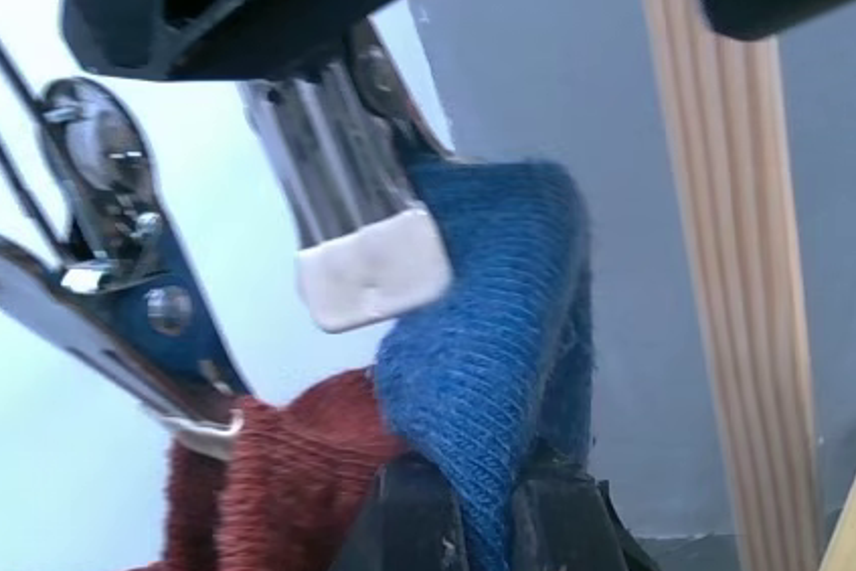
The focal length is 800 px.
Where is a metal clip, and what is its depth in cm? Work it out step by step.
Position in the image: (336, 126)
Edge pixels: (326, 62), (400, 312)
Size in pixels = √((400 - 326)² + (312 - 62)²) = 261 px
True size ≈ 3.0 cm
Depth = focal length × true size / size in pixels = 800 × 3.0 / 261 = 9.2 cm
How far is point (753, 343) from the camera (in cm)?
35.9
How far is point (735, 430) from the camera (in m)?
0.392
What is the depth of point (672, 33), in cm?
29.9
